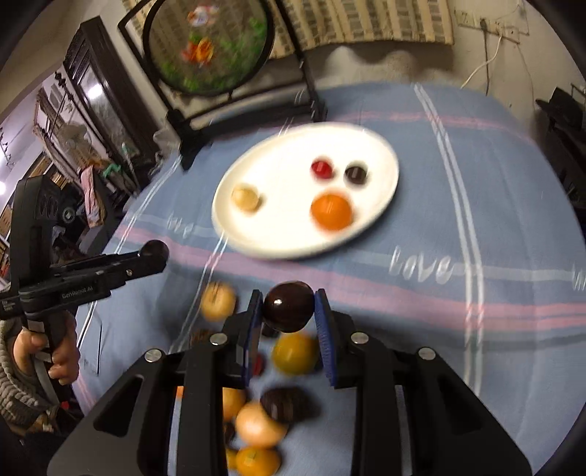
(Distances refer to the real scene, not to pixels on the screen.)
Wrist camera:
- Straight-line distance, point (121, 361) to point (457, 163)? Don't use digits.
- Fifty-seven centimetres
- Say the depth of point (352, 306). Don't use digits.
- Twenty centimetres
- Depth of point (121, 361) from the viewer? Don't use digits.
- Twenty-three centimetres
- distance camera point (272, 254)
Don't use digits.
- Twenty-three centimetres
